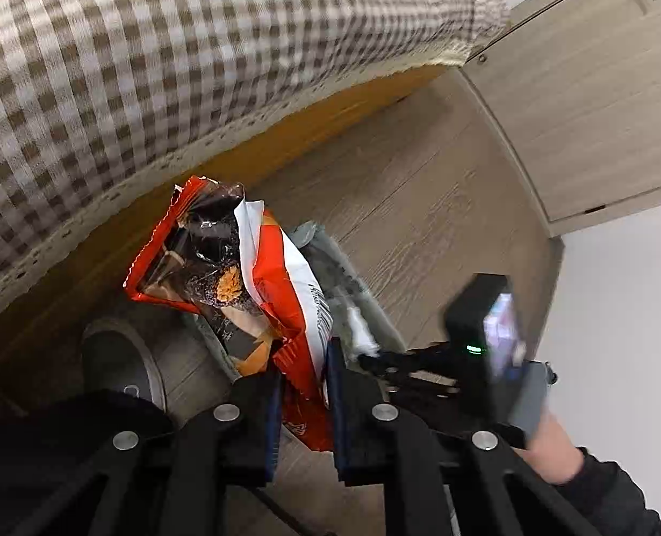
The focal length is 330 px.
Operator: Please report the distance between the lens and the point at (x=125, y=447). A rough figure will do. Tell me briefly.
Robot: I'd estimate 6 cm.
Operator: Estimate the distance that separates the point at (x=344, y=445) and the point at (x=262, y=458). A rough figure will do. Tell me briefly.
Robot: ~2 cm
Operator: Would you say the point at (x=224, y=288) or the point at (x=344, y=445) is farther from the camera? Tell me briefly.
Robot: That's the point at (x=224, y=288).
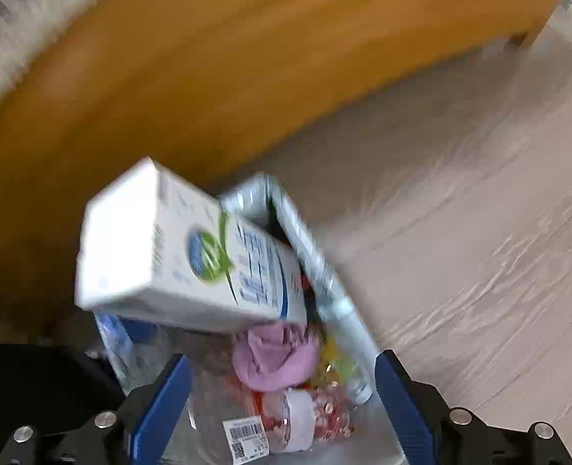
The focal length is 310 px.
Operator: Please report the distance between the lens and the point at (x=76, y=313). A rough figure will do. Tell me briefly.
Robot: I'd estimate 39 cm.
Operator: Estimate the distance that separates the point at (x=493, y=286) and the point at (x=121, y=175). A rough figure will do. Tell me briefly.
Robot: ~43 cm
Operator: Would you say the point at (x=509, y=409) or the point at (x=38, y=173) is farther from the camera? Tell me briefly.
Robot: That's the point at (x=509, y=409).
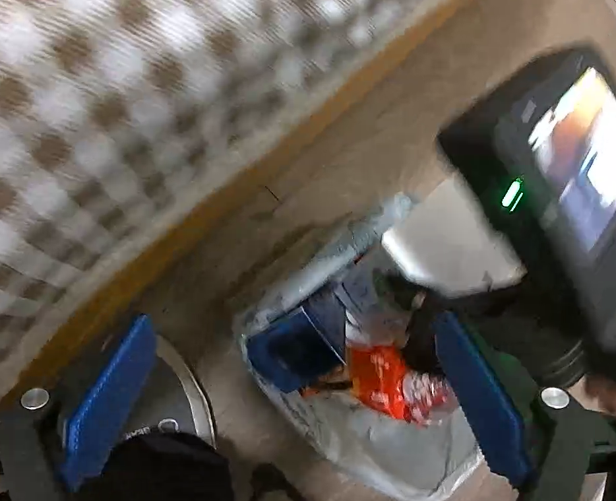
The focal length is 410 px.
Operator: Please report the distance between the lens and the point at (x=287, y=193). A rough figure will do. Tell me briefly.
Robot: I'd estimate 49 cm.
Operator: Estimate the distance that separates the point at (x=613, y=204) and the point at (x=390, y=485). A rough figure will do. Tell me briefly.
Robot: ~34 cm
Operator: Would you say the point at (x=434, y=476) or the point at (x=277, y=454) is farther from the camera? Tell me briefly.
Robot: That's the point at (x=277, y=454).
